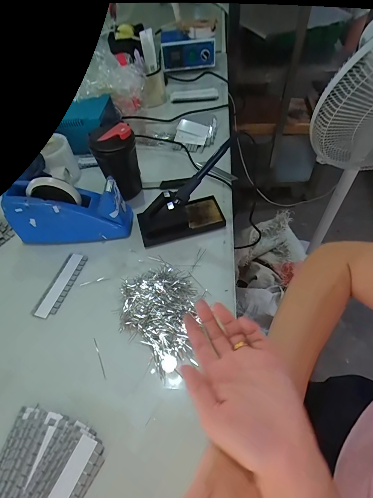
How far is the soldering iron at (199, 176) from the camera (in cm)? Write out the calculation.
Edges: (235, 133), (179, 205)
Real size parallel to the image plane ~ 15.2 cm
Size in the image = sqrt((235 - 179)**2 + (205 - 133)**2) = 91 px
Focal length ~ 280 px
Depth = focal length * real size / size in the image = 280 * 15.2 / 91 = 46.8 cm
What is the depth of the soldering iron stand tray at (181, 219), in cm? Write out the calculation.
Edges: (138, 226), (218, 205)
Real size parallel to the image plane ~ 15.4 cm
Size in the image = sqrt((218 - 138)**2 + (226 - 205)**2) = 83 px
Depth = focal length * real size / size in the image = 280 * 15.4 / 83 = 52.0 cm
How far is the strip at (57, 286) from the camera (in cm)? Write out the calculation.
Edges: (81, 254), (40, 318)
Real size parallel to the image plane ~ 13.1 cm
Size in the image = sqrt((81 - 40)**2 + (318 - 254)**2) = 76 px
Depth = focal length * real size / size in the image = 280 * 13.1 / 76 = 48.3 cm
